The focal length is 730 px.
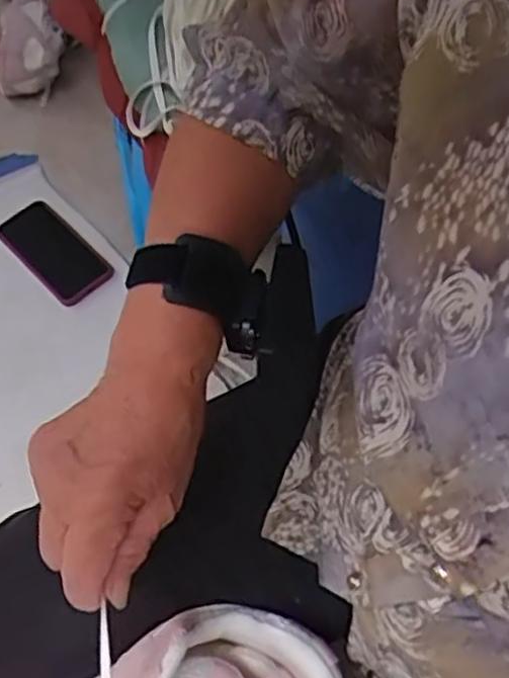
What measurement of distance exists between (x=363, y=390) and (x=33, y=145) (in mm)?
933

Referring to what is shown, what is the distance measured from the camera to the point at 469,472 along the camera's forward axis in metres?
0.26

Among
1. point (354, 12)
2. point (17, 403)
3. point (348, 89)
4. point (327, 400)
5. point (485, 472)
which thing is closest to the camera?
point (485, 472)

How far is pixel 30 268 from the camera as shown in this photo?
0.96 metres

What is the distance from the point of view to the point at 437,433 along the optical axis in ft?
0.92

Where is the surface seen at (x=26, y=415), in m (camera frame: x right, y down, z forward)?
(-0.289, 0.097, 0.917)

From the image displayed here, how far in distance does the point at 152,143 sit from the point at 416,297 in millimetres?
489

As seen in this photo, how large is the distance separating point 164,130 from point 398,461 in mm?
500

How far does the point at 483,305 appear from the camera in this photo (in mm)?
259

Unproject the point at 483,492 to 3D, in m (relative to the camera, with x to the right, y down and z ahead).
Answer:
(0.077, 0.052, 0.250)

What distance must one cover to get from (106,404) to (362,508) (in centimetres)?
13.5

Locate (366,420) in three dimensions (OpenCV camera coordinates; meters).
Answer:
(0.048, 0.035, 0.315)

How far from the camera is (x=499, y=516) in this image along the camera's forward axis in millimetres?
244

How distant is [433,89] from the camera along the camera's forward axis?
27.0 centimetres

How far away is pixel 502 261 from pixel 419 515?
0.10 meters

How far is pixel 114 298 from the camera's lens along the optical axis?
982 millimetres

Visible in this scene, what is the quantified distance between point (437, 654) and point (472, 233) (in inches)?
7.39

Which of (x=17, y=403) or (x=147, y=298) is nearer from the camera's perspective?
(x=147, y=298)

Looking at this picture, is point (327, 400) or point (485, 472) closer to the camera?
point (485, 472)

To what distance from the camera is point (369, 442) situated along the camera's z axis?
1.007 ft

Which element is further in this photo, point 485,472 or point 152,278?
point 152,278

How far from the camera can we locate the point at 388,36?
0.31 metres

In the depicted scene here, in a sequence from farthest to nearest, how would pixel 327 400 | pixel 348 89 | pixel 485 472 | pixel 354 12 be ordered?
pixel 327 400 → pixel 348 89 → pixel 354 12 → pixel 485 472
